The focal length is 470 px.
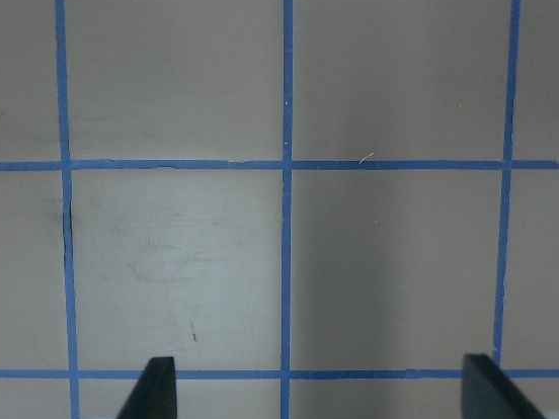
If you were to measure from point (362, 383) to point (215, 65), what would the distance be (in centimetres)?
39.2

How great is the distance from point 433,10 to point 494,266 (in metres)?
0.288

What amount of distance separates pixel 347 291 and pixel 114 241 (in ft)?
0.870

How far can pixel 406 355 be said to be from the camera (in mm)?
538

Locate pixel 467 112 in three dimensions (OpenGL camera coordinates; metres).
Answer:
(0.204, 0.105, -0.505)

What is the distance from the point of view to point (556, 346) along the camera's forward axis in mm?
538

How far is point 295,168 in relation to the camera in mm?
512

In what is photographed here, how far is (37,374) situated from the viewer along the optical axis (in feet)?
1.769

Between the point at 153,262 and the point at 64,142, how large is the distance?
163 mm

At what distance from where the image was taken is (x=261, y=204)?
51.6cm

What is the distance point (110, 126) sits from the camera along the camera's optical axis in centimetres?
50.5

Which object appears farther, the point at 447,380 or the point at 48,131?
the point at 447,380

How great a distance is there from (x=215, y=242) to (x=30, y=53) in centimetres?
28.2

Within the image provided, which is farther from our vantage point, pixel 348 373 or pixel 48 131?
pixel 348 373

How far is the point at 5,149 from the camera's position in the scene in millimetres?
507

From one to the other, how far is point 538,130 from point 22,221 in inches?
22.61

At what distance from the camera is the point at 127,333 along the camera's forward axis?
1.751 feet

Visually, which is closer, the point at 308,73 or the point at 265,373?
the point at 308,73

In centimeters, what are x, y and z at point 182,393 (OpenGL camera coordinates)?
(-11.1, -21.0, -54.3)

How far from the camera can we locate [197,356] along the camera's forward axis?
0.537 metres

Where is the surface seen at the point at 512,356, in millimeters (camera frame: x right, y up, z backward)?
(267, -168, -539)
